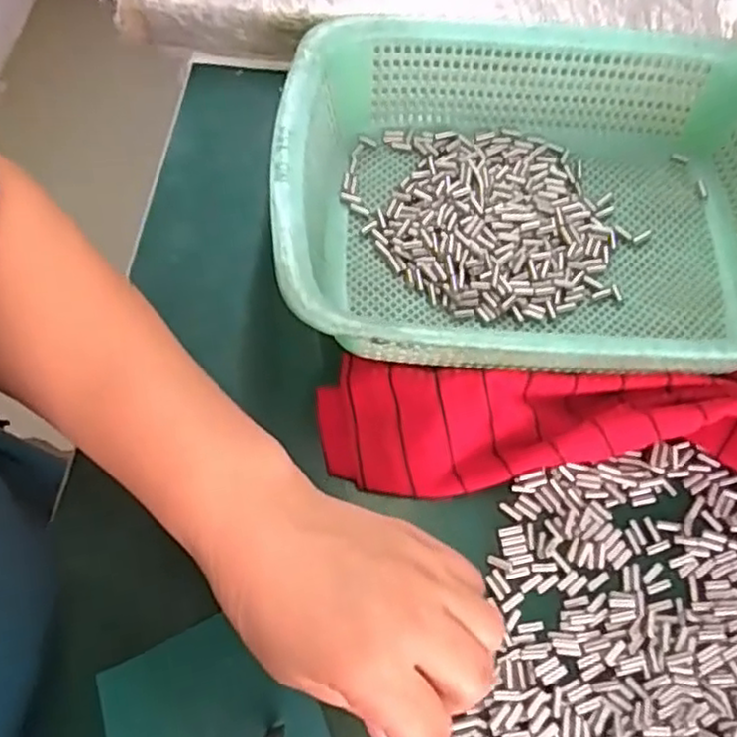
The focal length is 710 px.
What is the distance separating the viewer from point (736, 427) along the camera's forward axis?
0.376 metres

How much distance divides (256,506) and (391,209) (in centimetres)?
22.1

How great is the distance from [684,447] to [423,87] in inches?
10.63

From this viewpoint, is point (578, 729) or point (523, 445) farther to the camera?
point (523, 445)

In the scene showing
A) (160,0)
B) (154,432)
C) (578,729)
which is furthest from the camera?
(160,0)

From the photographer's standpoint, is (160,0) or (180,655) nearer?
(180,655)

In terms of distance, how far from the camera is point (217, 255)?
0.427 meters

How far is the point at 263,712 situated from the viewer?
0.328m

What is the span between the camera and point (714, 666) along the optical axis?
1.113 ft

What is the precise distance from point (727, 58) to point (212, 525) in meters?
0.394

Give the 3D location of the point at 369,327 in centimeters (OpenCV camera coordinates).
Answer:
(0.1, -1.9, 32.3)

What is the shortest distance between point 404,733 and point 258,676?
8.9cm

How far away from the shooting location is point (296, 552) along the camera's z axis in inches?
11.21

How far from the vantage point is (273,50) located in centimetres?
48.6

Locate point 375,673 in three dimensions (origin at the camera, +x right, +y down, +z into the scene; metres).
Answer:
(0.003, 0.114, 0.265)

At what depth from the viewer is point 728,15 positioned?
48.2 centimetres

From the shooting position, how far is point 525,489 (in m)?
0.375

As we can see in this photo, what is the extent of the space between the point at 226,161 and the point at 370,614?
29.8 cm

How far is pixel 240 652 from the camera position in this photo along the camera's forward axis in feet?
1.098

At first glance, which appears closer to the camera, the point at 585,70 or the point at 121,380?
the point at 121,380

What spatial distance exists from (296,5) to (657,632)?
0.440 meters

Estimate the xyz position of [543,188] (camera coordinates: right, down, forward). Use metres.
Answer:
(0.112, -0.115, 0.447)

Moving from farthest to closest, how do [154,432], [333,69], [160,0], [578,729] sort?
[160,0] > [333,69] > [578,729] > [154,432]
